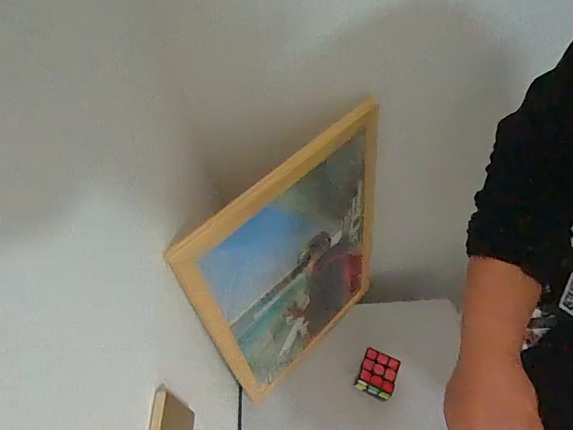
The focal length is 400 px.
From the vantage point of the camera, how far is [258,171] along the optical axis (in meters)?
0.660

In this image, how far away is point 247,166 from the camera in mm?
643

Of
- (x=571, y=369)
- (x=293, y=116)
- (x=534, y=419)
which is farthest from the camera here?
(x=293, y=116)

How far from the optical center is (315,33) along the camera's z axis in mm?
467

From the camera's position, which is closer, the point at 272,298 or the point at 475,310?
the point at 475,310

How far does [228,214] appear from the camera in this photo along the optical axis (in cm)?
36.7

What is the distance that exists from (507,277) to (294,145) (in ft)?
1.234

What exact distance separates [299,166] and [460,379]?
0.258 m

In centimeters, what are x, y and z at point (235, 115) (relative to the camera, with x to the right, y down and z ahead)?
(-7.3, -14.2, 57.0)

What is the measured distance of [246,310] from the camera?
481 millimetres

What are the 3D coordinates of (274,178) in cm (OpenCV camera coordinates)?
(-1.2, -3.6, 39.5)

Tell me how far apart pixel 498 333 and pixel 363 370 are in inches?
11.65

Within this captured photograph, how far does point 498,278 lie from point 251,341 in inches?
11.98

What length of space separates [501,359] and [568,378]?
152 millimetres

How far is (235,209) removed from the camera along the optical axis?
370 mm

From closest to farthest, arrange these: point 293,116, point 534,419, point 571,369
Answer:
point 534,419 < point 571,369 < point 293,116

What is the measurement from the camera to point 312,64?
51.6cm

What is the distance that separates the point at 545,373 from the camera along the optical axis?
17.99 inches

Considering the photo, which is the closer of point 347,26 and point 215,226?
point 215,226

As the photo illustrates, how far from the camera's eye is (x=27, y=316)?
527 millimetres

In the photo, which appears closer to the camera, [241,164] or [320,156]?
[320,156]

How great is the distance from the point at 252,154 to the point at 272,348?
298mm

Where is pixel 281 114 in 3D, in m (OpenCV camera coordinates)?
(-0.008, -0.149, 0.589)
